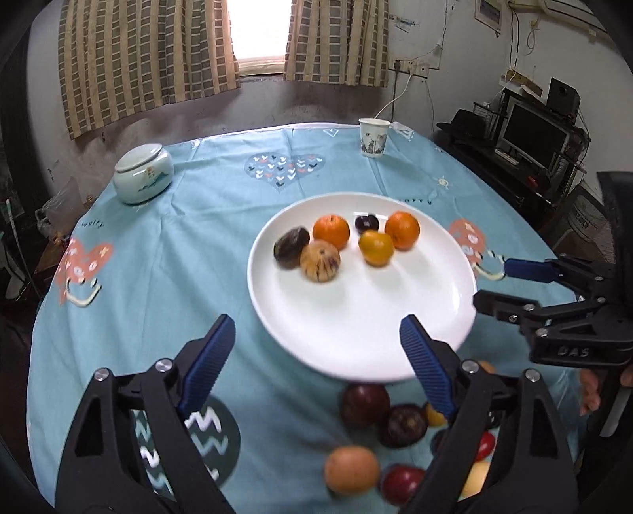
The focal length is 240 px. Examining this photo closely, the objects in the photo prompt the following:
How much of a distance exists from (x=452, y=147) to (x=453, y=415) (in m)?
1.396

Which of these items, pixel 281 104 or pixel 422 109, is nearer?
pixel 281 104

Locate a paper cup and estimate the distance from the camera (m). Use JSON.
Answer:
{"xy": [373, 138], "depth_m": 0.488}

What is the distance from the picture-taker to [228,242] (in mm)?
312

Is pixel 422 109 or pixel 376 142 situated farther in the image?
pixel 422 109

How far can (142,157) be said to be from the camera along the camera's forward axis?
1.135ft

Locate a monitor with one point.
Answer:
(533,134)

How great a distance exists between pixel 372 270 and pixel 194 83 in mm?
977

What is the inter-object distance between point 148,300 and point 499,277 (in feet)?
1.549

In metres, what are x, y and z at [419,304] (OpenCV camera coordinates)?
(0.115, 0.060, 0.250)

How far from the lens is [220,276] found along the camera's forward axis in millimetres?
271

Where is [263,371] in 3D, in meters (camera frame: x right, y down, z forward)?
(-0.048, 0.109, 0.198)

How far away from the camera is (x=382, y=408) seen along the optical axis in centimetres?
15.6

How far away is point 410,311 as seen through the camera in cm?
24.4

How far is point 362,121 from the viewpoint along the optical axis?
48.1cm

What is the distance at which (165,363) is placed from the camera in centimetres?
6.8

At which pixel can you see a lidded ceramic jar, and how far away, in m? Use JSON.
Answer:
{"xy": [143, 172], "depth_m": 0.344}

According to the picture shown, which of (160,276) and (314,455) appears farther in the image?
(160,276)

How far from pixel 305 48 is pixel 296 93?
24.2 centimetres

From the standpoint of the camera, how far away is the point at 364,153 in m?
0.520

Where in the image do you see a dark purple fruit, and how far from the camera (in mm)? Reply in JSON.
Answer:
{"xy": [291, 246], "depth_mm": 263}

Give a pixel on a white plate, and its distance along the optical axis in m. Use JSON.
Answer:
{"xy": [356, 324], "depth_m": 0.233}
